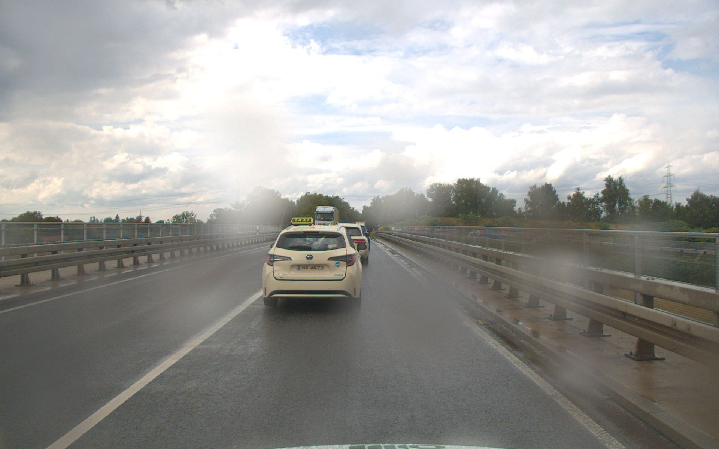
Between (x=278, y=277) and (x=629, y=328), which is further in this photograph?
(x=278, y=277)

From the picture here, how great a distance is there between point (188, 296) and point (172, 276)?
4684 millimetres

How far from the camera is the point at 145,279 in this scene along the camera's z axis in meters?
15.8

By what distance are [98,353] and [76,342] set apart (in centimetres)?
71

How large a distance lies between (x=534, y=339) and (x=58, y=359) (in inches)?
224

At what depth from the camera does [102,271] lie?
17022 mm

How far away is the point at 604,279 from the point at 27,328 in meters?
7.84

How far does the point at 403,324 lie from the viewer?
9282mm

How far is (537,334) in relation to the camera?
7869mm

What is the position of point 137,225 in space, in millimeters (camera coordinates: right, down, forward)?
(-10817, 192, 28738)

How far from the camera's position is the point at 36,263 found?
12.9 meters

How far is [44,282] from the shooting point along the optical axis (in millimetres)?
13960

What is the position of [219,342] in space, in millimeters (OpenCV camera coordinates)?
(-1864, 1474, 7713)

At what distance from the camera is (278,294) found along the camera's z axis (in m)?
10.1

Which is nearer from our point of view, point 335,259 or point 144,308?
point 335,259

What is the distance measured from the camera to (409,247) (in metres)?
33.1

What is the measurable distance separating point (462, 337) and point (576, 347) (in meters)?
1.58

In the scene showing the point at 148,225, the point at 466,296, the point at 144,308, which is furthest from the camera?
the point at 148,225

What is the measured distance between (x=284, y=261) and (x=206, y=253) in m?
18.5

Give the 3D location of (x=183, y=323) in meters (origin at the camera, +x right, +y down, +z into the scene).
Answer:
(-2.74, 1.47, 9.09)

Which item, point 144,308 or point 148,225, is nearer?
point 144,308

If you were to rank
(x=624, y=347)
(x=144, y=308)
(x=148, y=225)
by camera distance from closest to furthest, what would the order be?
(x=624, y=347), (x=144, y=308), (x=148, y=225)

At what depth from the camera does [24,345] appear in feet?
24.4
